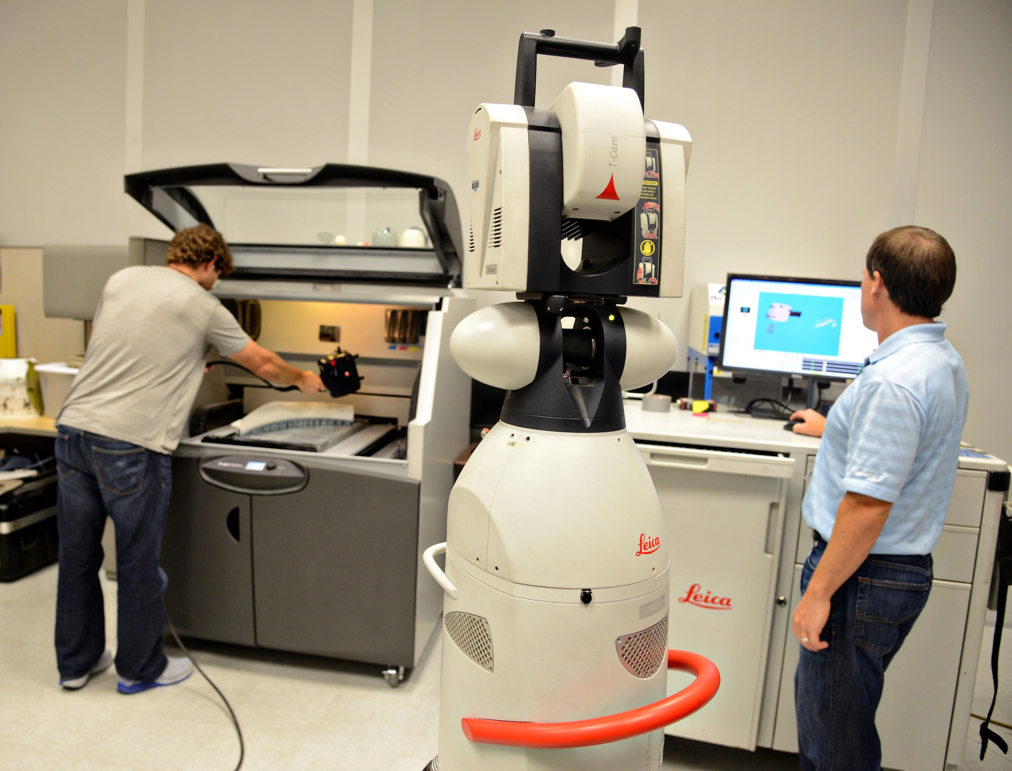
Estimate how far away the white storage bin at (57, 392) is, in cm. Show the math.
Edge pixels: (55, 362), (55, 417)
Real size ≈ 26.5 cm
Size in the image = 417 - 362 = 55 px
Focal length ≈ 610 px
Distance = focal length × real size / size in the image = 610 × 26.5 / 55 = 293.9 cm
